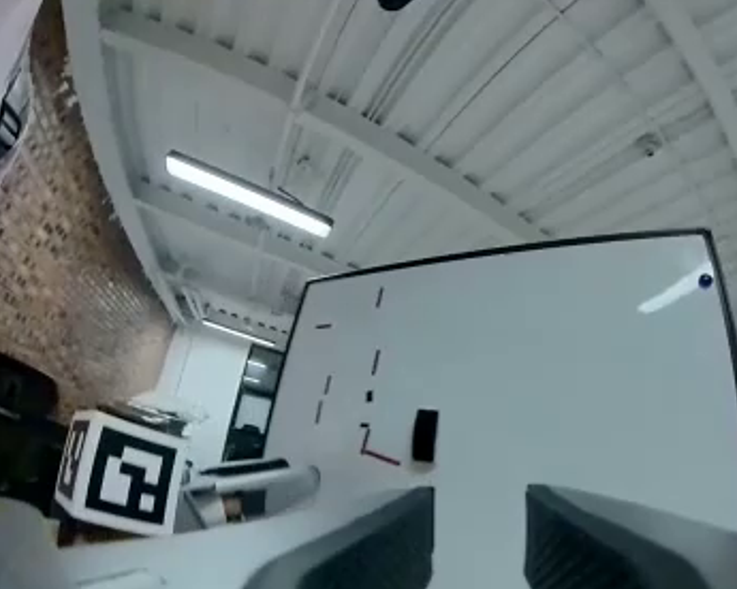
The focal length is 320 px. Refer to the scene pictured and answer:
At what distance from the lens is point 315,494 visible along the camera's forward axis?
0.761 meters

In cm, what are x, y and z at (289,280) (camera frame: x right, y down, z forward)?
(-92.4, -16.5, 394.0)

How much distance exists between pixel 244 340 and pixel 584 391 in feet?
15.147

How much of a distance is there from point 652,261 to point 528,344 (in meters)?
0.327

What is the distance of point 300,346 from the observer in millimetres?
1047

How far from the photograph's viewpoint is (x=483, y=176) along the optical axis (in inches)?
78.67

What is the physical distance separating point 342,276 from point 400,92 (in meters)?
1.223

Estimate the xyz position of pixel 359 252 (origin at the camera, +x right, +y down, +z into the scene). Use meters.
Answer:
(-0.088, -0.404, 3.232)

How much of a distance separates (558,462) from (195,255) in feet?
13.907

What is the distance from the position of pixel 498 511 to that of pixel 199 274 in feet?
14.735

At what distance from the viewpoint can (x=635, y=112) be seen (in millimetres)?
1199

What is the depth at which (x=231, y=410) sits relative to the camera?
4.350 metres

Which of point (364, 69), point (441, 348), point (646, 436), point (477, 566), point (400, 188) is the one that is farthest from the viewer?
point (400, 188)

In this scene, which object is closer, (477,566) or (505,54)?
(477,566)

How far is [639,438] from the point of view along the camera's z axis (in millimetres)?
376

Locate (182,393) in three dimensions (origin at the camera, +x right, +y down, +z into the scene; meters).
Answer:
(-2.558, 1.248, 4.260)

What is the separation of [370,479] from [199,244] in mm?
3642

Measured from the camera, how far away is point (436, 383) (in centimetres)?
68.7

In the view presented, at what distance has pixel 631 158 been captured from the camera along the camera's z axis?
143.2 cm

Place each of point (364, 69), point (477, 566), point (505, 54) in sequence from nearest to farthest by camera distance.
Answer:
point (477, 566) < point (505, 54) < point (364, 69)

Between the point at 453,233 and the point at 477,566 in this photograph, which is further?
the point at 453,233

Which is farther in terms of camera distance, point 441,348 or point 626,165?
point 626,165

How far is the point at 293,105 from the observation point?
1659 millimetres
